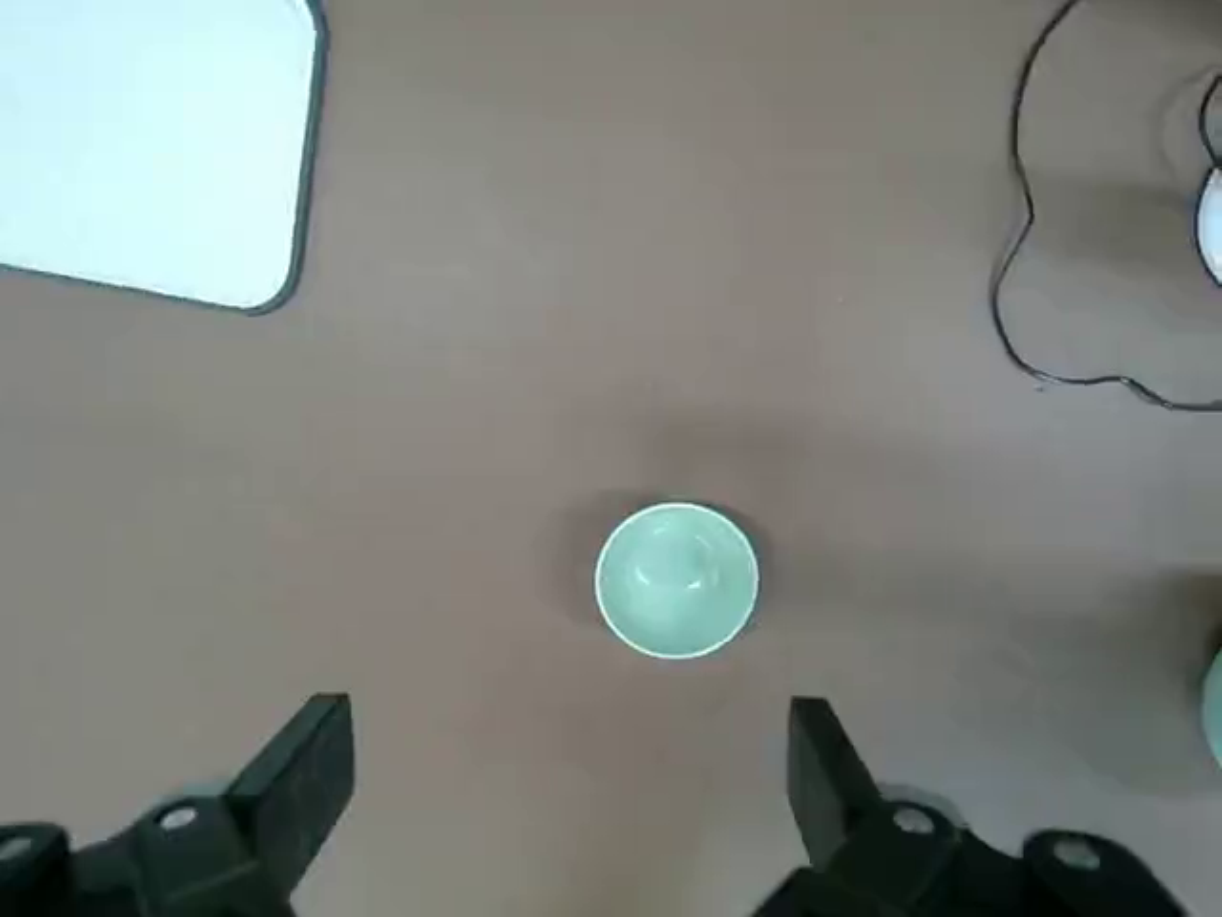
What does the small green bowl near (676, 574) measure across? (in centimetres)
Answer: 12.4 cm
